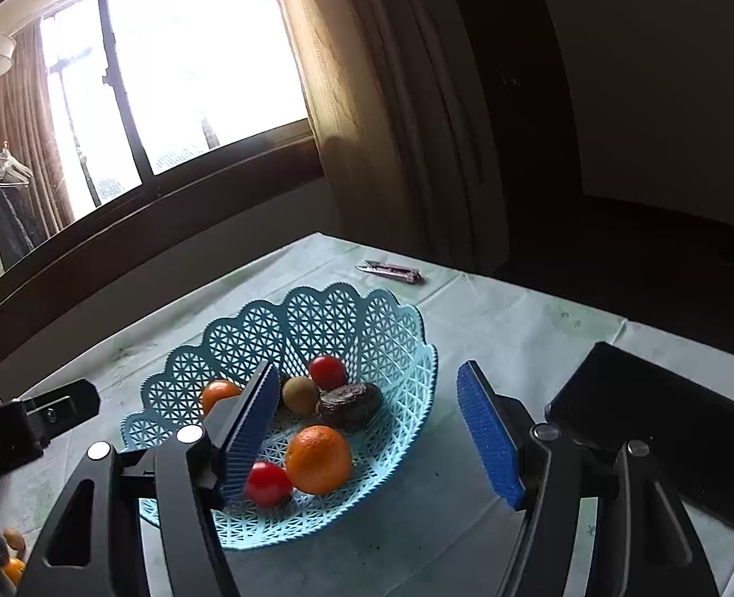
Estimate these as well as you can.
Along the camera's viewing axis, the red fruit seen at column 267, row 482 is 6.3 in out.
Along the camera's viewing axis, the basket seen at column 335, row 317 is 10.6 in out.
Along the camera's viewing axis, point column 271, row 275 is 19.0 in out.
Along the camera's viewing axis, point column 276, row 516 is 6.0 in out.
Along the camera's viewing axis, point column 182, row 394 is 9.1 in out.
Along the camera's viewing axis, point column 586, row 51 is 52.7 in out.
